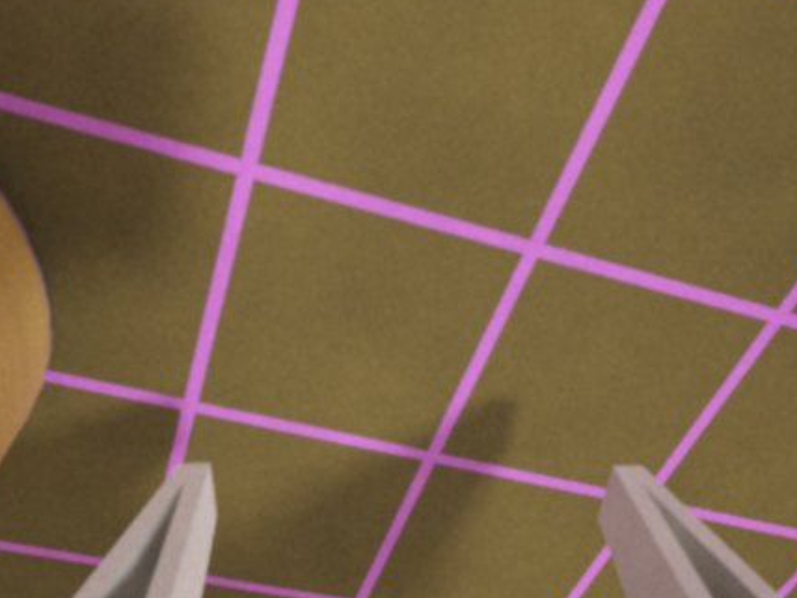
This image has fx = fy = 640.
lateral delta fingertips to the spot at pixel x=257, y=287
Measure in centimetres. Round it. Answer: About 2 centimetres left.
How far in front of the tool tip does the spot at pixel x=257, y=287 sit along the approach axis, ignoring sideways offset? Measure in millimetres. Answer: The spot at pixel x=257, y=287: 25 millimetres.
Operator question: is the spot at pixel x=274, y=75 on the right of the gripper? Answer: no
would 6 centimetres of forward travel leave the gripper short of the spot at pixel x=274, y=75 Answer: no
